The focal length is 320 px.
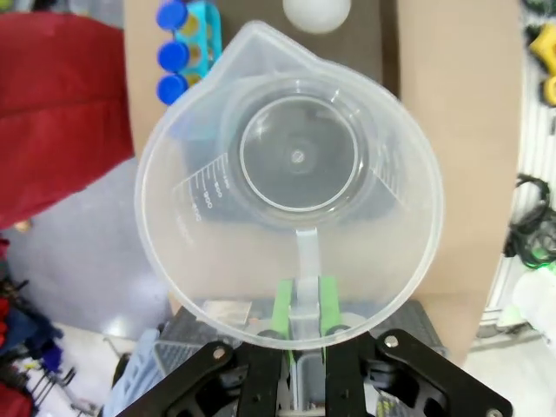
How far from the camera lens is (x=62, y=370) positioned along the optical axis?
2.298m

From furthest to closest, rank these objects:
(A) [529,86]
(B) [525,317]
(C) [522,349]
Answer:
(C) [522,349], (B) [525,317], (A) [529,86]

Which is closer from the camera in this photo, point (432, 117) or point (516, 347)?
point (432, 117)

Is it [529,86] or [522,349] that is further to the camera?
[522,349]

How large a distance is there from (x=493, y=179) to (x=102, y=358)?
107.79 inches

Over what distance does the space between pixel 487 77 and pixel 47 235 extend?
231.0 centimetres

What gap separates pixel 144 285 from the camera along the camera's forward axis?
1725 mm

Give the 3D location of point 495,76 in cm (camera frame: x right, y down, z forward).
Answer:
(30.9, -19.7, 34.8)

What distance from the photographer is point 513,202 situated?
54.5cm

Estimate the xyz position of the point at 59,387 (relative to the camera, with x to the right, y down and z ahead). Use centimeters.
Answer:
(-227.1, 178.5, 231.1)

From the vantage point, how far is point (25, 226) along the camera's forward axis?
1.618 m

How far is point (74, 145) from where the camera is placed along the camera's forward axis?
0.420 meters

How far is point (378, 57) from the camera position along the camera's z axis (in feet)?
1.187

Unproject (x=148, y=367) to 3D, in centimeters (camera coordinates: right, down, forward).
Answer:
(-65.0, 76.0, 134.2)

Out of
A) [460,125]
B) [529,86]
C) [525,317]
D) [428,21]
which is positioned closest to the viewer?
[428,21]

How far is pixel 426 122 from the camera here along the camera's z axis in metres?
0.391

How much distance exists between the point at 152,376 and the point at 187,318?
1.148 meters

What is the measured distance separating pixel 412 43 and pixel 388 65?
0.054 meters

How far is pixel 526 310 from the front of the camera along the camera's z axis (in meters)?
0.561

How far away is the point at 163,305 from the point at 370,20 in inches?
71.75

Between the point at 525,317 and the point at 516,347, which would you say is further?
the point at 516,347

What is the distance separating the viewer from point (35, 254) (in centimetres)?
178.1
